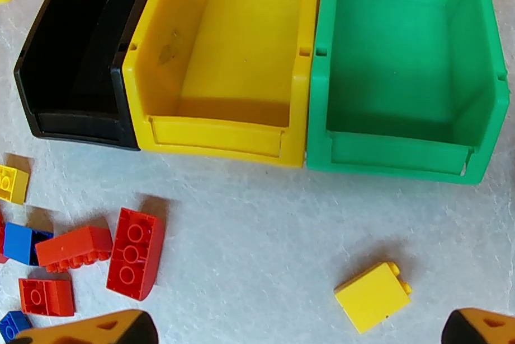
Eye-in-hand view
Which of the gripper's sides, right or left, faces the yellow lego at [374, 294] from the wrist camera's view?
right
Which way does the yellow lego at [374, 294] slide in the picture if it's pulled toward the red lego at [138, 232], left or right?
left
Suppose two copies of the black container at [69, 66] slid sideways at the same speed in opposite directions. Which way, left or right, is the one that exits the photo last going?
right
